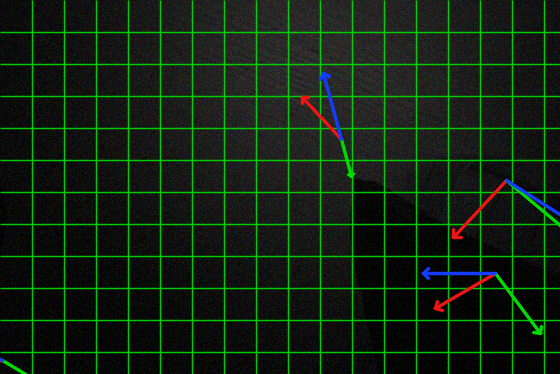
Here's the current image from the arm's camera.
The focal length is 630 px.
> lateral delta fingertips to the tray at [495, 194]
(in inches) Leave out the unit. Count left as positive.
-6.1
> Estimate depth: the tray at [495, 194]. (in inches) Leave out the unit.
12.3
